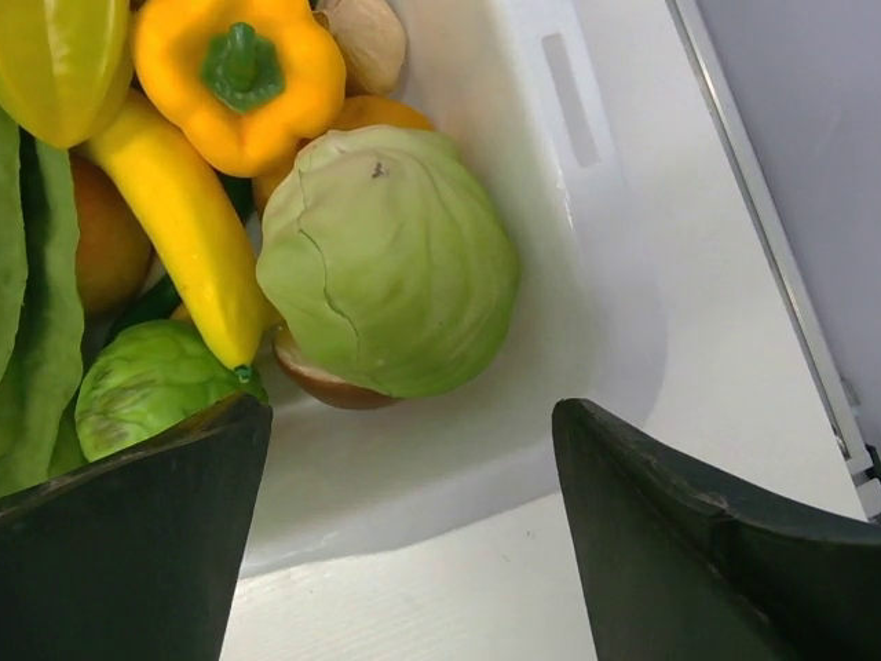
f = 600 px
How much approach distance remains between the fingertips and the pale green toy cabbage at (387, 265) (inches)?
1.7
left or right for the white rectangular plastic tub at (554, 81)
right
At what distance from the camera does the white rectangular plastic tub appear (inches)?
6.6
